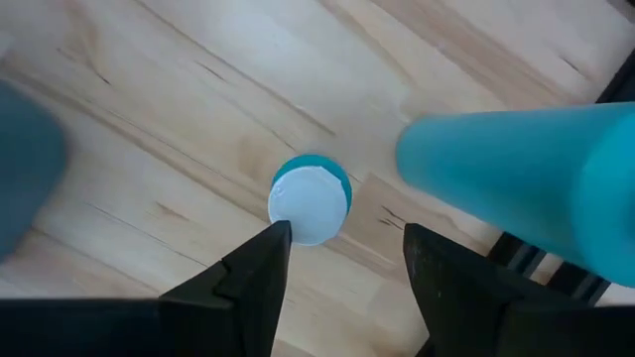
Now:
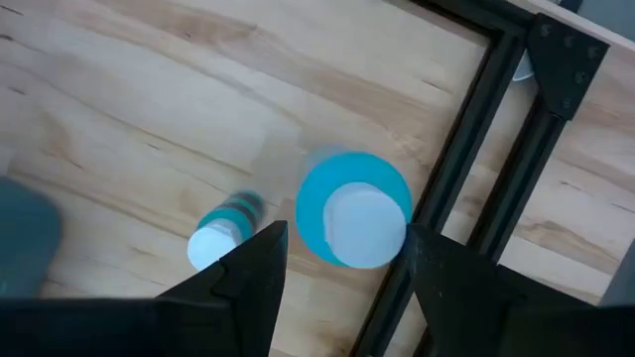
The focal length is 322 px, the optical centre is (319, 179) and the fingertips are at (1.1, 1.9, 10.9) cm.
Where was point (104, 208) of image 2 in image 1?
[129, 144]
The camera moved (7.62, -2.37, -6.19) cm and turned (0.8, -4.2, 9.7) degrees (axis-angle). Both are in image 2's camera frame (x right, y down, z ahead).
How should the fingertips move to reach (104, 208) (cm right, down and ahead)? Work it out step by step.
In image 1: (129, 144)
Lens distortion: small
With the camera's turn undone = (129, 144) rotated by (-0.8, 4.2, -9.7) degrees = (157, 179)
Parallax in x = 157 - 104 = 53 px
Pixels from centre = 157 - 319 = -162 px
Depth = (focal length * move right - pixels from centre * move ahead) / parallax = (322 * 7.62 - (-162) * (-6.19)) / 53 = (2453.64 - 1002.78) / 53 = 1450.86 / 53 = 27.4 cm
Right of the camera: about -18.5 cm
Down from the camera: about 2.5 cm
Offset = (right, down, depth) - fingertips = (-18.5, 2.5, 27.4) - (1.1, 1.9, 10.9) = (-19.6, 0.6, 16.5) cm
Between the fingers? no
